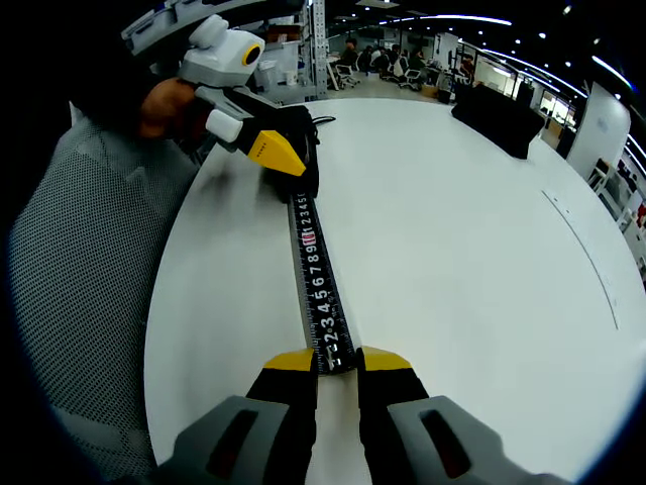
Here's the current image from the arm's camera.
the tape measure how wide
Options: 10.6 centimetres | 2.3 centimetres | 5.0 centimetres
2.3 centimetres
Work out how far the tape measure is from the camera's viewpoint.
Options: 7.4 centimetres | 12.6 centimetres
12.6 centimetres
